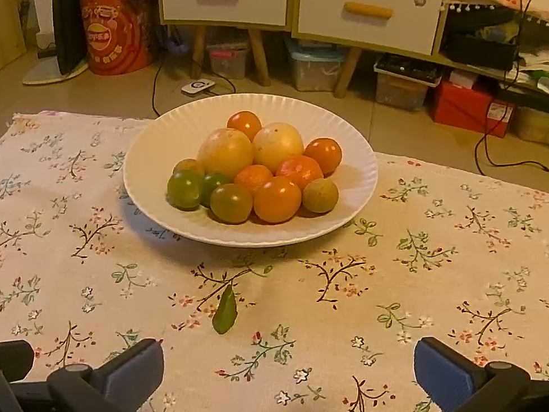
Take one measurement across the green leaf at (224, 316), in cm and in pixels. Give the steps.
Actual span ≈ 3.0 cm
Edges: (218, 333), (234, 293)
Apparent span = √((234 − 218)² + (333 − 293)²) = 43 px
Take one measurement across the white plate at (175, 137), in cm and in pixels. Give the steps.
Actual span ≈ 20.7 cm
Edges: (123, 170), (377, 170)
Apparent span = 377 − 123 = 254 px
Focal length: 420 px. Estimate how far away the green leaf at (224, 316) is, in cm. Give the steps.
Depth = focal length × actual span / apparent span = 420 × 3.0 / 43 = 29.3 cm
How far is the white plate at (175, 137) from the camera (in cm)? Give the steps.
Depth = focal length × actual span / apparent span = 420 × 20.7 / 254 = 34.2 cm
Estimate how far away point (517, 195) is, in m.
0.388
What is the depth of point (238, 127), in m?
0.367
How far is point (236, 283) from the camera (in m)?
0.295
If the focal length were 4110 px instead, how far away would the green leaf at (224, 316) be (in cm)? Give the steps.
Depth = focal length × actual span / apparent span = 4110 × 3.0 / 43 = 286.7 cm
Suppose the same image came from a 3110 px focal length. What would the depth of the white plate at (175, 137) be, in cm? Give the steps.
Depth = focal length × actual span / apparent span = 3110 × 20.7 / 254 = 253.5 cm
